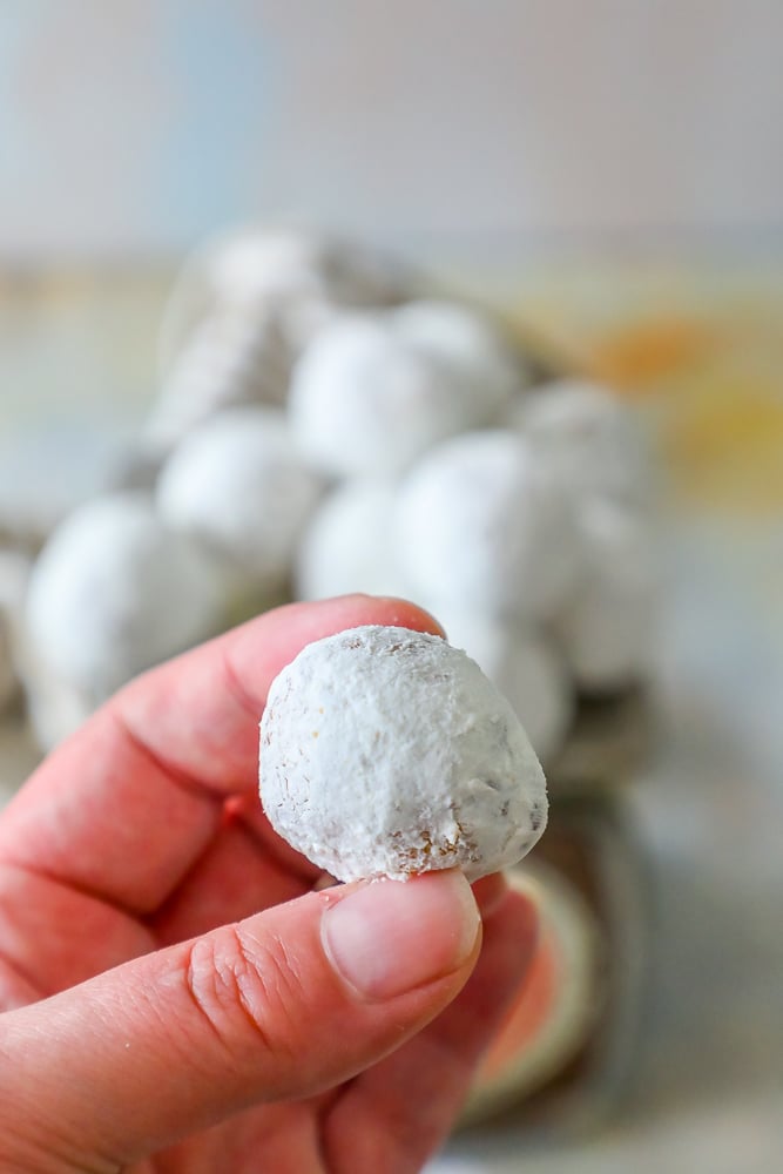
The physical width of the round white pastry at pixel [398, 760] comes out to 0.031 m.
The round white pastry at pixel [398, 760] lies at roughly 0.178 m from the camera.
